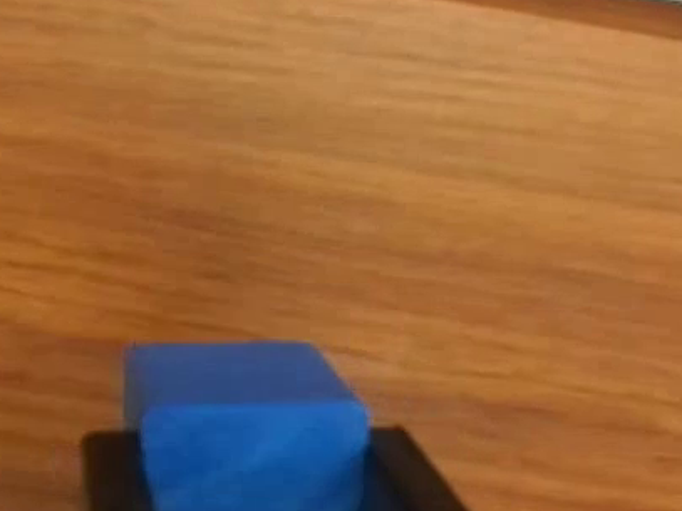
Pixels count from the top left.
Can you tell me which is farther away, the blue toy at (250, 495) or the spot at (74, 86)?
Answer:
the spot at (74, 86)
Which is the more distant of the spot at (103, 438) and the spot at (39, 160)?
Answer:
the spot at (39, 160)
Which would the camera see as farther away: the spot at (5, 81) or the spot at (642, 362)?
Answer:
the spot at (642, 362)
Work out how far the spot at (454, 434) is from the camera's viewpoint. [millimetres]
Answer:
231 millimetres
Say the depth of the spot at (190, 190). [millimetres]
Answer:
214 millimetres
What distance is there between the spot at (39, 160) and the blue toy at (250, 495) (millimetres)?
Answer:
73 millimetres
